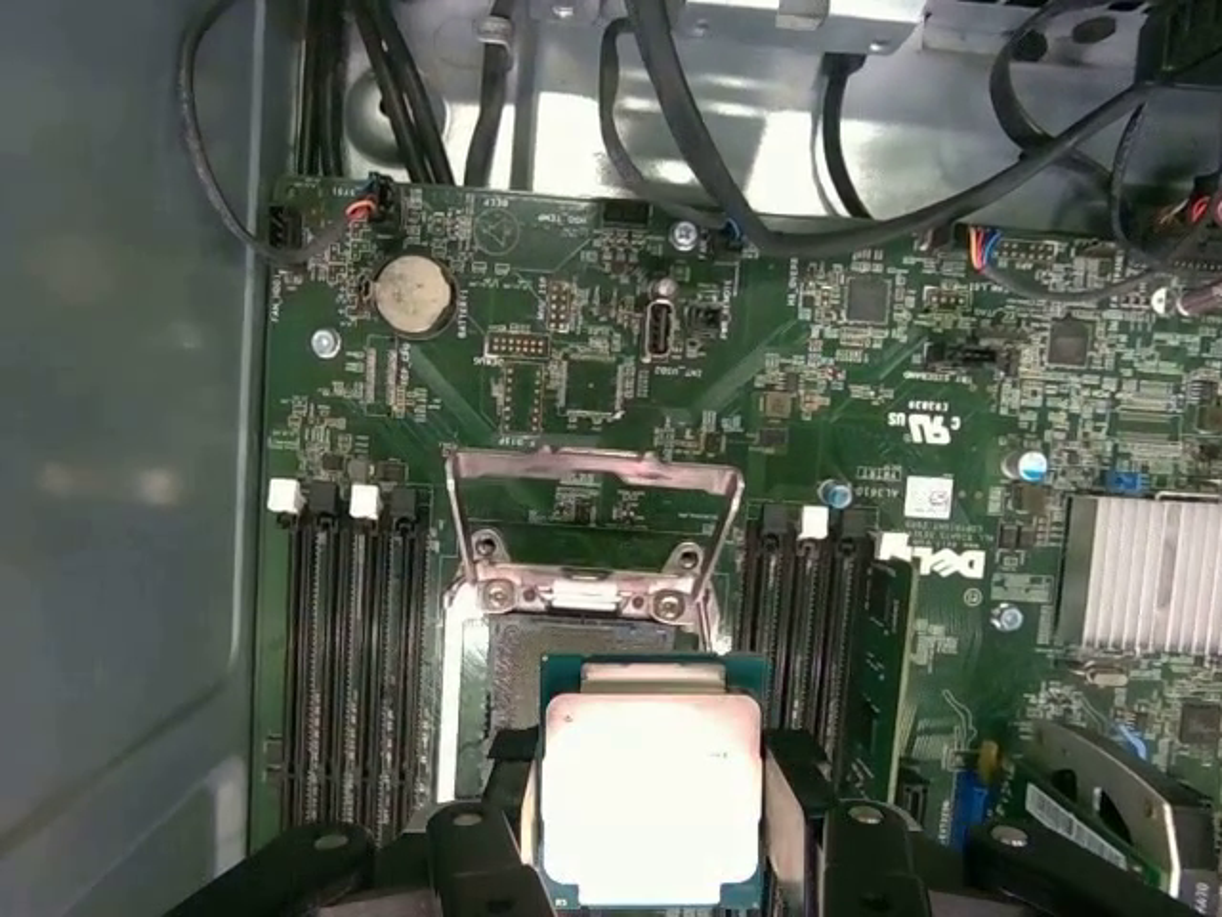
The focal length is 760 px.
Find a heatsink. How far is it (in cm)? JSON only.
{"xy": [1146, 575], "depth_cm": 20.4}
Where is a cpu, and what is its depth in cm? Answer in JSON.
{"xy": [652, 776], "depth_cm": 14.4}
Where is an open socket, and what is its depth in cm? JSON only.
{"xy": [512, 673], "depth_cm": 21.1}
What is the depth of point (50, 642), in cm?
13.2
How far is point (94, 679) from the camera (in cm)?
14.6
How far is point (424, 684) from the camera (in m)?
0.213
